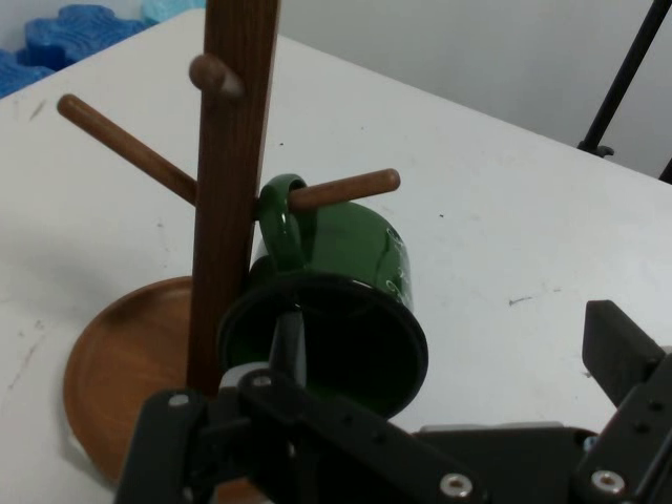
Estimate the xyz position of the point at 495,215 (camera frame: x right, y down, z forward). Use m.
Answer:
(0.132, -0.030, 0.530)

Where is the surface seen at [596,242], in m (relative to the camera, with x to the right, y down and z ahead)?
(0.216, -0.008, 0.531)

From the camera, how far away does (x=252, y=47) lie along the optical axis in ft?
0.677

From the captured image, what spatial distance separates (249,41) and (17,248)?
0.267m

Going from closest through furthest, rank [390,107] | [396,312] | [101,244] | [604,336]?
[604,336], [396,312], [101,244], [390,107]

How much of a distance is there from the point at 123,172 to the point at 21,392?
19.5 centimetres

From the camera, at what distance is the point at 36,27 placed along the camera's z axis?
650 mm

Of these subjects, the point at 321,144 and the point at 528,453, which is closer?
the point at 528,453

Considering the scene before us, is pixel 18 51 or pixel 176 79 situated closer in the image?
pixel 176 79

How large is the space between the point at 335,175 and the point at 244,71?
31.7cm

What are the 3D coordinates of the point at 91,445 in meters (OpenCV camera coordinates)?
(-0.114, 0.091, 0.299)

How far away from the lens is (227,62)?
0.209 metres

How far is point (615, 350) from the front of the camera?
0.538ft

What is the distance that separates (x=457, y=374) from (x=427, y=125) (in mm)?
299

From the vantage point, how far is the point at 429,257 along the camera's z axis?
1.554 feet

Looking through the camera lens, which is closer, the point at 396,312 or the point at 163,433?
the point at 163,433

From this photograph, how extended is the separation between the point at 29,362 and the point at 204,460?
25.8 cm

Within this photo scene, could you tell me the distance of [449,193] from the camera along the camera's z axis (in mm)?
541

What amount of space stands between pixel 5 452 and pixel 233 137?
198 millimetres

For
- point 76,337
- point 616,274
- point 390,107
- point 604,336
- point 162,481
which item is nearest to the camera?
point 162,481

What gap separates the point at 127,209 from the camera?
44.6cm

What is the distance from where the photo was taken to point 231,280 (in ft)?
0.900

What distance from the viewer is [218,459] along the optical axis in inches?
5.05
